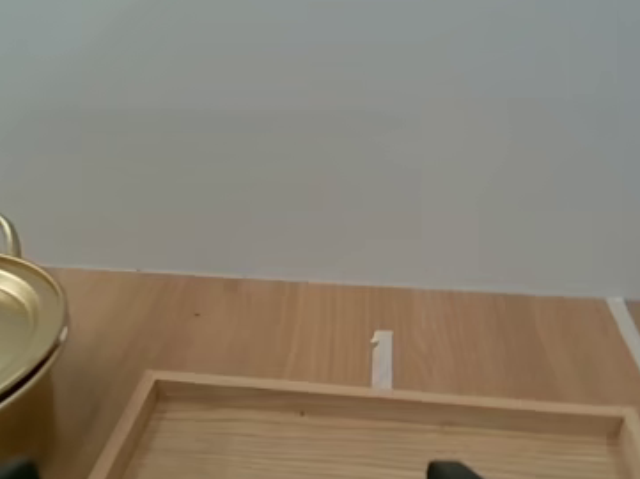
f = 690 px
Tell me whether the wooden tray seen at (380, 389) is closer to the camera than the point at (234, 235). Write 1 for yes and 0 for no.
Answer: 1
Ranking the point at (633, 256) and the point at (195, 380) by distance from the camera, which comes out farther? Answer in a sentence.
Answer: Comparing how far the point at (633, 256) and the point at (195, 380) are from the camera, the farther is the point at (633, 256).
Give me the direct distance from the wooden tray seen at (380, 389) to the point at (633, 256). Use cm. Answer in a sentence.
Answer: Going straight from the wooden tray seen at (380, 389) to the point at (633, 256) covers 22.7 centimeters.
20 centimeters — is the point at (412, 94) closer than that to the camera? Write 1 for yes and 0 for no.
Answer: 0
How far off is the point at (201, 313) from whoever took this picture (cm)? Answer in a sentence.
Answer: The camera is separated from the point at (201, 313) by 46.8 centimeters.
